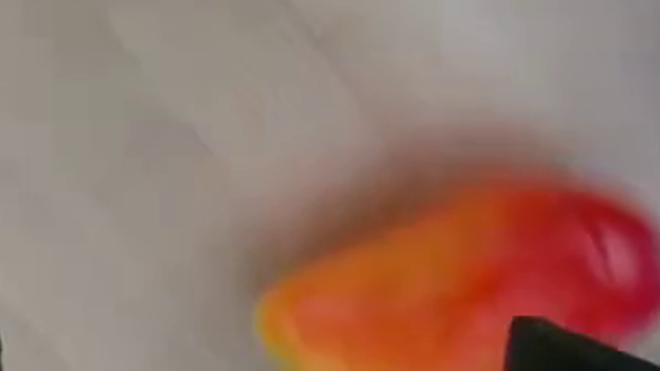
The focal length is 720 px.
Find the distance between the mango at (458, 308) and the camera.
226 millimetres.

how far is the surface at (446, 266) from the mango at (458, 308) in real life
13 millimetres.

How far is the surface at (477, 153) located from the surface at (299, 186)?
59 millimetres.

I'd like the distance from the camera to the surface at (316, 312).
229 millimetres.

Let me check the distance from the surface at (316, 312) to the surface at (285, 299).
11 millimetres.

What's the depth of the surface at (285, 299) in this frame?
233 millimetres.

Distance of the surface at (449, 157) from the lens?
247 millimetres.

